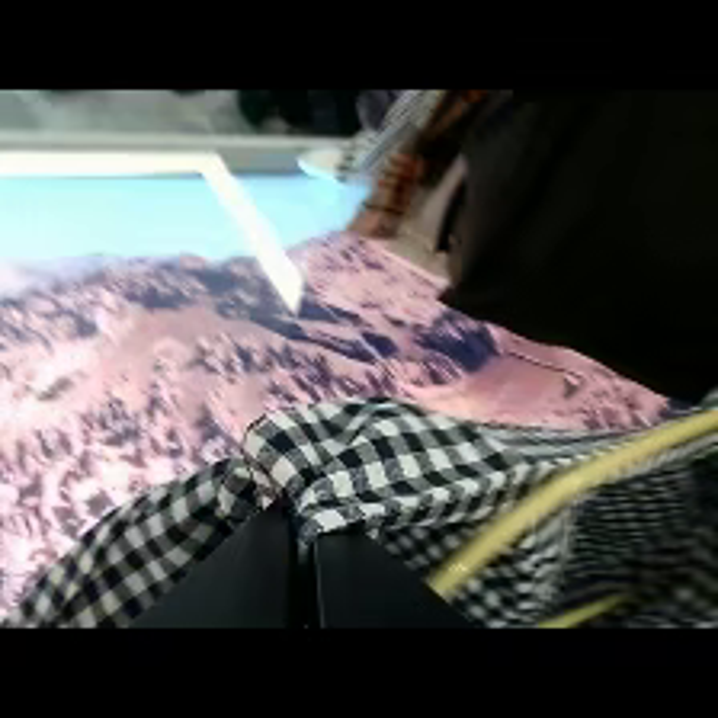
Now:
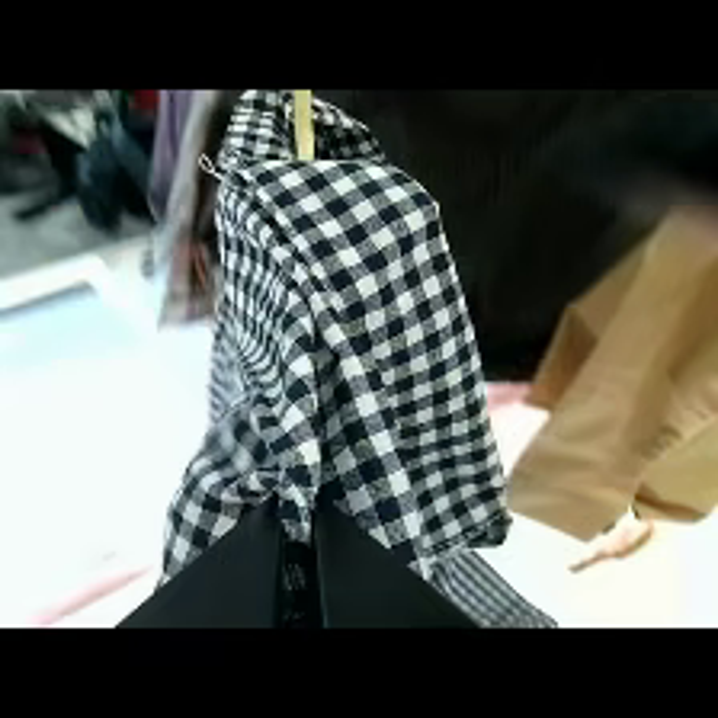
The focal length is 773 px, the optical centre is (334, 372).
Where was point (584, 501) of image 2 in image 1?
out of view
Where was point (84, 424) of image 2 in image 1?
[286, 291]
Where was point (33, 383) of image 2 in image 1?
[243, 233]
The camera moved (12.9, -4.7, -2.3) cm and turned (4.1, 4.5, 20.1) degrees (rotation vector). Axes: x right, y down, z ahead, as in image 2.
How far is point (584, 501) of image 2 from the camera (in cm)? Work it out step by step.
Match in image 1: out of view, so can't triangulate
Depth by eye ≈ 64.1 cm
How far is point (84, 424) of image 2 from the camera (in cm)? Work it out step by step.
Match in image 1: (286, 291)
Lens distortion: small
Corrected for the turn = (286, 291) rotated by (-4.1, -4.5, -20.1) degrees = (211, 377)
Disparity in x = 211 - 84 = 127 px
Pixels from centre = 211 - 334 = -123 px
Depth = (focal length × move right - pixels from centre × move ahead) / disparity = (773 × 12.9 - (-123) × (-2.3)) / 127 = (9971.7 - 282.9) / 127 = 9688.8 / 127 = 76.3 cm
